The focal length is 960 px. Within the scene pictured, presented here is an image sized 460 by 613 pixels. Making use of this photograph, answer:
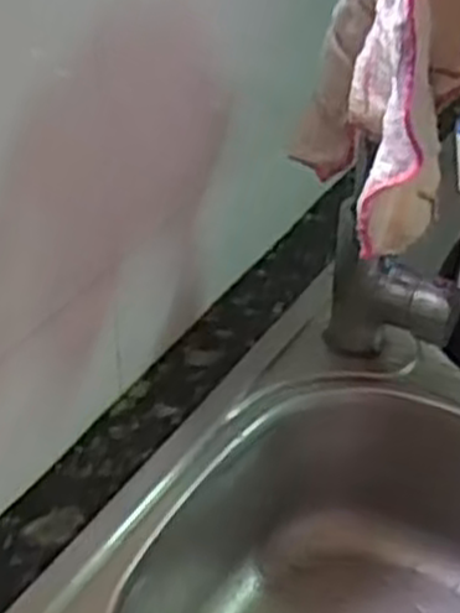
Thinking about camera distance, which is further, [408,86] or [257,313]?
[257,313]

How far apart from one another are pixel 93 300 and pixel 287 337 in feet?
0.497

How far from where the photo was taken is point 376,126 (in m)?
0.536

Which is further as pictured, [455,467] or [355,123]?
[455,467]

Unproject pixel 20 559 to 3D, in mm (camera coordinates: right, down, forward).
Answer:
(-124, 149, 568)

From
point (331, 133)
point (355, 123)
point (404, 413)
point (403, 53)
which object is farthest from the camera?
point (404, 413)

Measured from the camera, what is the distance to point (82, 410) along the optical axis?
68.7 cm

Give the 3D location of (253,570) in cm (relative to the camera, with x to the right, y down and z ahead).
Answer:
(1.7, 19.5, 71.5)

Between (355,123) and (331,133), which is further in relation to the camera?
(331,133)

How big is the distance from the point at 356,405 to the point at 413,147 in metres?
0.244

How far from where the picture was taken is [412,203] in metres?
0.531

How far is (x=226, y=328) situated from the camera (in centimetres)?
72.9

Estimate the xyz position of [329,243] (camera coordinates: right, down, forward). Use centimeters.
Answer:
(8.2, -5.3, 79.7)

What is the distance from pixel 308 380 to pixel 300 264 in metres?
0.134

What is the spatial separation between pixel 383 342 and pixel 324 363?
0.046 metres

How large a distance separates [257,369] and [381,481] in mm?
123

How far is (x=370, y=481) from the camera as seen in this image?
70.6 centimetres

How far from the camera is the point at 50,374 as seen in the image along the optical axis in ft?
2.203

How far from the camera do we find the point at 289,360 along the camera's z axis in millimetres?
696

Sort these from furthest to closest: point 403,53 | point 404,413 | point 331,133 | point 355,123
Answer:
1. point 404,413
2. point 331,133
3. point 355,123
4. point 403,53

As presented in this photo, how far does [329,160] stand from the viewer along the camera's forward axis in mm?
610

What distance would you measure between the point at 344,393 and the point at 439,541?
14.1cm

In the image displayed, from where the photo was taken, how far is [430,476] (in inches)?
27.08
